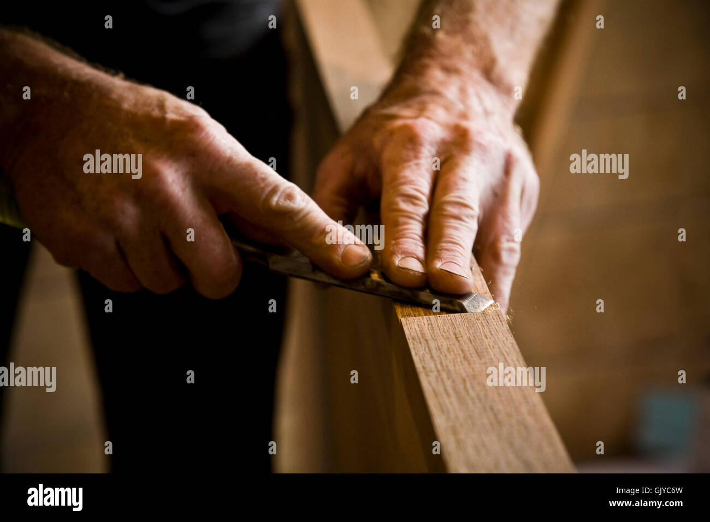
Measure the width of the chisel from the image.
1.8 cm.
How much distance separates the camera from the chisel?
38.6 cm.
